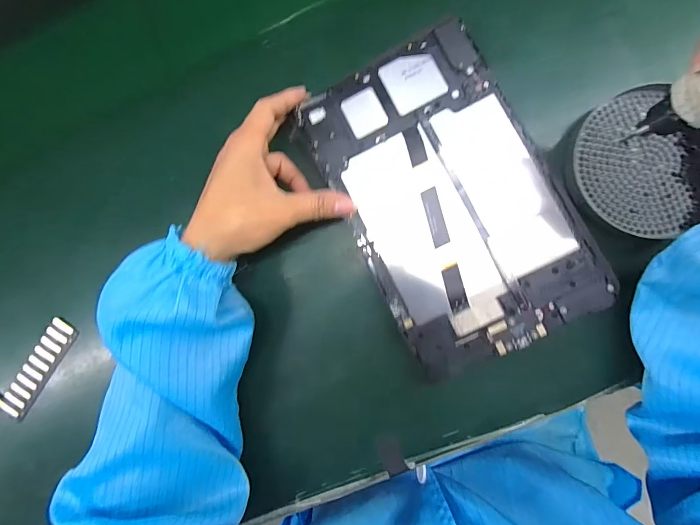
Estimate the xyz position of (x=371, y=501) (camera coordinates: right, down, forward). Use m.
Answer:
(0.019, 0.206, 0.325)

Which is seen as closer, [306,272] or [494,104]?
[494,104]

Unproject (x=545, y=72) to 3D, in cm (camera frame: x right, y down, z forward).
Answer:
(15.8, -15.5, 28.3)

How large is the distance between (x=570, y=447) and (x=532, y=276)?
266 mm

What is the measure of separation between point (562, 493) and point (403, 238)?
8.80 inches

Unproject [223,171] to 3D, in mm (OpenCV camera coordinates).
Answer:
(-86, -62, 242)

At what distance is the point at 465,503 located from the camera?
0.288 metres

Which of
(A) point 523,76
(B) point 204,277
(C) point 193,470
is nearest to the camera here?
(B) point 204,277

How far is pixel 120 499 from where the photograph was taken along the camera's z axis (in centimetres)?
24.2

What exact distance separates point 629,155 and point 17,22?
0.656 metres

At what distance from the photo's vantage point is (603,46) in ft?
0.895

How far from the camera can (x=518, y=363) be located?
12.37 inches

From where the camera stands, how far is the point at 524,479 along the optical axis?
0.302 metres

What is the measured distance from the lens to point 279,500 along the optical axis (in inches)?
12.24

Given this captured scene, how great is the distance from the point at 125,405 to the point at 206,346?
0.194 feet

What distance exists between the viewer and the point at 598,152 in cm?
27.1

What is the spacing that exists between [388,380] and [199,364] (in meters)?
0.145

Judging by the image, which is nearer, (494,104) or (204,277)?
(204,277)

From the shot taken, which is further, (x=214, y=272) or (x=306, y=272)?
(x=306, y=272)

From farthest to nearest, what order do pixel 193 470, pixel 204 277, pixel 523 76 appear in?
1. pixel 523 76
2. pixel 193 470
3. pixel 204 277

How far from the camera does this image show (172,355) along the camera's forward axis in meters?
0.237

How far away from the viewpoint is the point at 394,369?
29.5 cm

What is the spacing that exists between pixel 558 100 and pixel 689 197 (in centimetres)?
11.9
